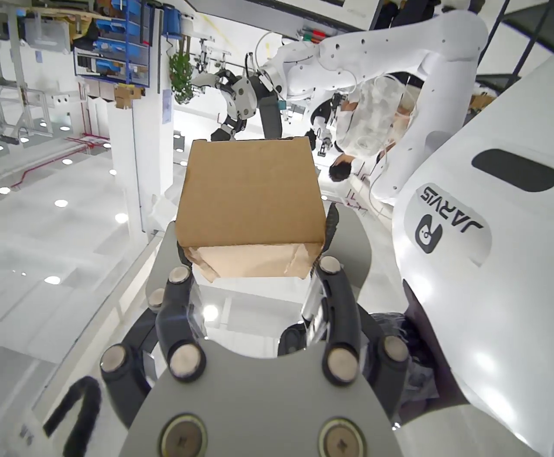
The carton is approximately 73 mm in width.
